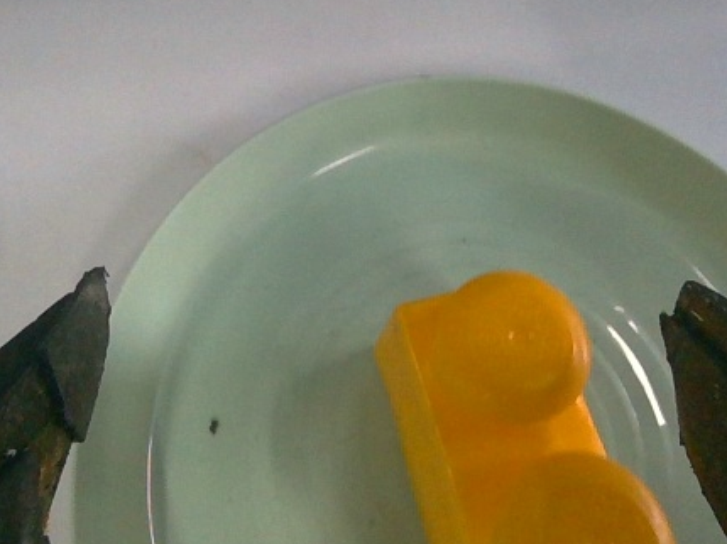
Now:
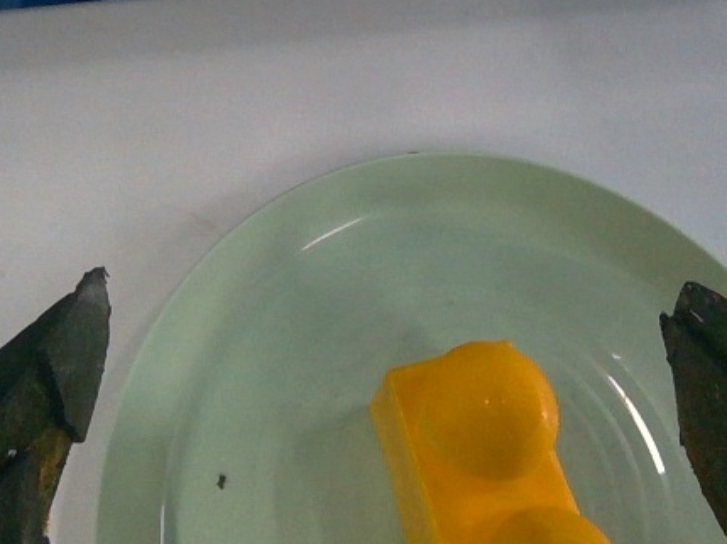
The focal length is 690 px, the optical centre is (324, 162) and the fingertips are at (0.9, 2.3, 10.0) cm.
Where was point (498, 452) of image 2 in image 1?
[520, 394]
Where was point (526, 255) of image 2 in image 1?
[543, 190]
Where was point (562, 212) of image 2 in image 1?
[580, 143]
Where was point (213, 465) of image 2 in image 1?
[205, 409]
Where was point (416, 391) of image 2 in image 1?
[429, 328]
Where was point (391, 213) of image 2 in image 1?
[398, 144]
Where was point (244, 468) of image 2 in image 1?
[238, 413]
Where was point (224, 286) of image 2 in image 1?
[216, 219]
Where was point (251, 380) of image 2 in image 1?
[246, 320]
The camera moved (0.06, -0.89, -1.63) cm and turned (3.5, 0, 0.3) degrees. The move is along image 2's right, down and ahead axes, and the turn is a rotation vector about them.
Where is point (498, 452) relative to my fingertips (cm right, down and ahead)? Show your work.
In image 1: (520, 394)
Lens distortion: small
With the camera's turn undone = (520, 394) rotated by (-3.5, 0, -0.3) degrees = (526, 441)
Parallax in x = 526 − 498 = 28 px
Pixels from centre = 526 − 324 = 202 px
Depth = (focal length × move right − pixels from centre × move ahead) / parallax = (690 × 0.06 − 202 × (-1.63)) / 28 = (41.4 − (-329.26)) / 28 = 370.66 / 28 = 13.2 cm
Right of the camera = (x − centre x) × depth / focal length = (498 − 324) × 13.2 / 690 = 3.3 cm
Down from the camera = (y − centre y) × depth / focal length = (452 − 162) × 13.2 / 690 = 5.5 cm
Offset = (right, down, depth) − fingertips = (3.3, 5.5, 13.2) − (0.9, 2.3, 10.0) = (2.4, 3.2, 3.2) cm
Between the fingers? no
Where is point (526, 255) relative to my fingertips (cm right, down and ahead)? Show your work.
In image 1: (543, 190)
Lens distortion: small
With the camera's turn undone = (543, 190) rotated by (-3.5, 0, -0.3) degrees = (544, 231)
Parallax in y = 231 − 255 = -24 px
Pixels from centre = 231 − 162 = 69 px
Depth = (focal length × move down − pixels from centre × move ahead) / parallax = (690 × (-0.89) − 69 × (-1.63)) / (-24) = (-614.1 − (-112.47)) / (-24) = -501.63 / (-24) = 20.9 cm
Right of the camera = (x − centre x) × depth / focal length = (526 − 324) × 20.9 / 690 = 6.1 cm
Down from the camera = (y − centre y) × depth / focal length = (255 − 162) × 20.9 / 690 = 2.8 cm
Offset = (right, down, depth) − fingertips = (6.1, 2.8, 20.9) − (0.9, 2.3, 10.0) = (5.2, 0.5, 10.9) cm
Between the fingers? no
